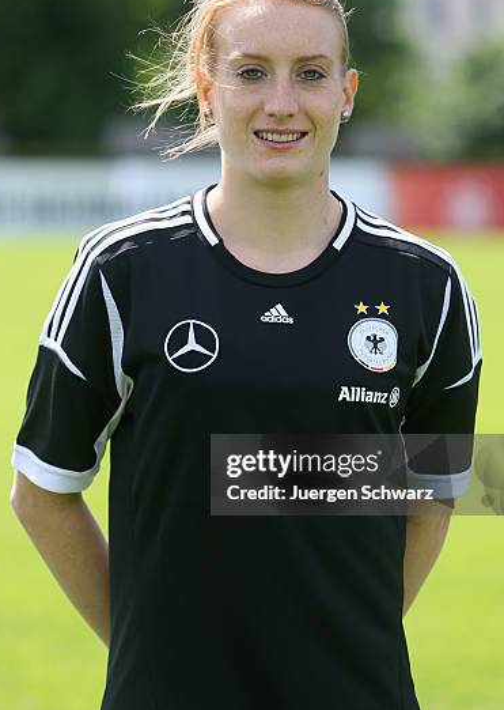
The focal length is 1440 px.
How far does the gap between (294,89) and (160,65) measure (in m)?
0.74

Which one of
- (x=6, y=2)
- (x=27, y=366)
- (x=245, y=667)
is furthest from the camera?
(x=6, y=2)

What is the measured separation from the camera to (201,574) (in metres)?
2.45

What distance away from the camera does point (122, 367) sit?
2.47 m

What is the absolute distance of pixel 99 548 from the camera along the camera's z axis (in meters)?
2.73

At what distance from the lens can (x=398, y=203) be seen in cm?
3121

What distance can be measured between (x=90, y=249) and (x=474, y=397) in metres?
0.78

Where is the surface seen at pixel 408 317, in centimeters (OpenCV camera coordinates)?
(27, -7, 253)

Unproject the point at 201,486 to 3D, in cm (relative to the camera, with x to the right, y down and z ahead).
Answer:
(-9, 22, 246)

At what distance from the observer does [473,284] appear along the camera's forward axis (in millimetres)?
19729

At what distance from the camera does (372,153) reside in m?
52.3

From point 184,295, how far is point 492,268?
2051cm

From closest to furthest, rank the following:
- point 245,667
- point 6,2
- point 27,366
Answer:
point 245,667 < point 27,366 < point 6,2

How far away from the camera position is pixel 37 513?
2660 mm

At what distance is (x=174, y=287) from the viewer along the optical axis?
2.47 m

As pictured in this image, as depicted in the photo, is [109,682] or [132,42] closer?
[109,682]

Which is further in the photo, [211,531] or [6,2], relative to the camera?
[6,2]

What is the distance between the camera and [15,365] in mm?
12446

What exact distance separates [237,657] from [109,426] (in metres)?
0.46

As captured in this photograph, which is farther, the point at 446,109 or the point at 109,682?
the point at 446,109

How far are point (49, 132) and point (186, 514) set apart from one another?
4218cm

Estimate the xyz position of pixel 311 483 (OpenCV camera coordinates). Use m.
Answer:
(0.10, 0.22, 2.52)

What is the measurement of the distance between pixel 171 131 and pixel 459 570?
10.9 feet
